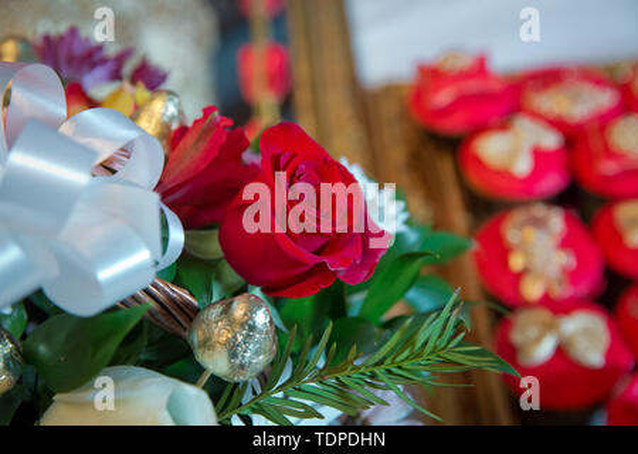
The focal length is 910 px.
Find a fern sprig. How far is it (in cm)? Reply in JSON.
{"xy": [362, 372], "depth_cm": 32.0}
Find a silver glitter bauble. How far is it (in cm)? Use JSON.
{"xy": [234, 338], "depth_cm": 29.8}
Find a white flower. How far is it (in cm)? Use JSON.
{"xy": [132, 402], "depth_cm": 29.0}
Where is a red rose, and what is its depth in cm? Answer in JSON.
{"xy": [285, 236], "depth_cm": 30.5}
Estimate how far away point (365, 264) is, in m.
0.317
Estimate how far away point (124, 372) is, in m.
0.304
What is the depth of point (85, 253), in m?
0.273
